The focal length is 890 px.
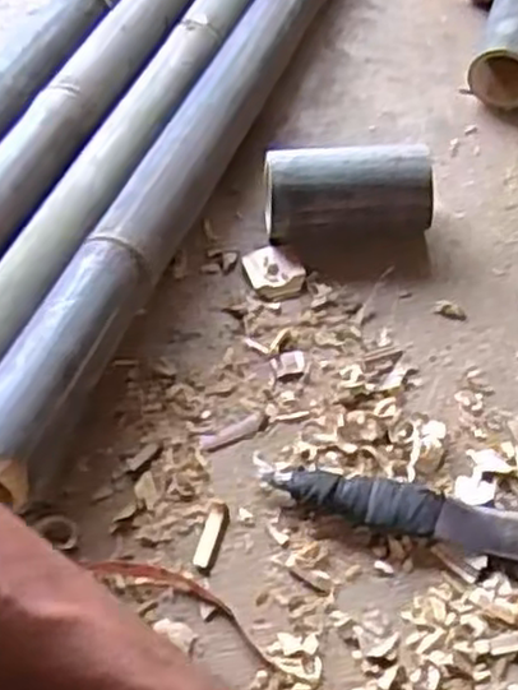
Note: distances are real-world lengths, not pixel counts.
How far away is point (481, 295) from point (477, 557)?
243 mm

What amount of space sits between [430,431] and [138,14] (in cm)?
52.4

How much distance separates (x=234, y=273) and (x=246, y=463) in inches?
7.25

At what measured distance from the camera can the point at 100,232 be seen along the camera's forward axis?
67.0 centimetres

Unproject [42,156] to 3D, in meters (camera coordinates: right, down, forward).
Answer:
(-0.183, -0.161, 0.760)

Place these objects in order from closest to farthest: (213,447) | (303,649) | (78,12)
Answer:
(303,649) < (213,447) < (78,12)

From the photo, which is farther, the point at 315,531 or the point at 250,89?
the point at 250,89

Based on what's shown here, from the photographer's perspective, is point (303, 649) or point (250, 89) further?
point (250, 89)

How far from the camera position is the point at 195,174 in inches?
28.65

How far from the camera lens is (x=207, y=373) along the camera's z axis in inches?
27.44

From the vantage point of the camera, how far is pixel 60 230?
0.706m

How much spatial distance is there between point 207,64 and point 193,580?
0.487 m

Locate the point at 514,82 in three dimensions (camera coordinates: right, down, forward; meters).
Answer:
(0.260, -0.267, 0.878)

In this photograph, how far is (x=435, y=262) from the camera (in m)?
0.769

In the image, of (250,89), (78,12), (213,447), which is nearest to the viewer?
(213,447)

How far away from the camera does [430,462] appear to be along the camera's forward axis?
0.646 m

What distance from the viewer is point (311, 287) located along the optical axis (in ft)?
2.457

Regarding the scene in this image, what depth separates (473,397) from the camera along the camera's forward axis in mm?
685

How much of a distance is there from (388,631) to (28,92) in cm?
56.3

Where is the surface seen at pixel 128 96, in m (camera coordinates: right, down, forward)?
(-0.119, -0.228, 0.811)

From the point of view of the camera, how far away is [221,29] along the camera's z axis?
0.875 m

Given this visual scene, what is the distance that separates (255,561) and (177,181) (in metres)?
0.304

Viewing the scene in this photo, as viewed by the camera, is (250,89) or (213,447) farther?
(250,89)
